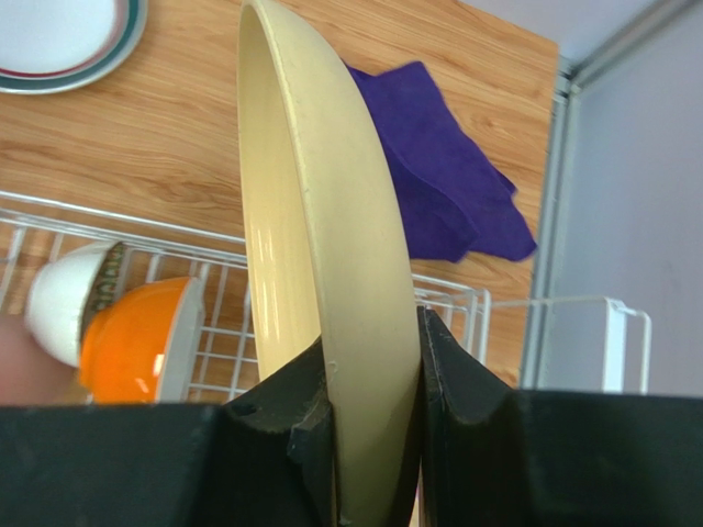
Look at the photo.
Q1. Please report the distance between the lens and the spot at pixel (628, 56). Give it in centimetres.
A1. roughly 56.3 centimetres

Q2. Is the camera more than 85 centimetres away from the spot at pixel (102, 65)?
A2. nope

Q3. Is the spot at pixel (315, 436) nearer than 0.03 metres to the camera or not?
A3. nope

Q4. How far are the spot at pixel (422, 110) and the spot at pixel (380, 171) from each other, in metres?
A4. roughly 0.462 metres

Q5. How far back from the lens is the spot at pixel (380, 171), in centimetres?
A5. roughly 10.7 centimetres

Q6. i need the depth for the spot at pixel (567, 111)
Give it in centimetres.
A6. roughly 63.7 centimetres

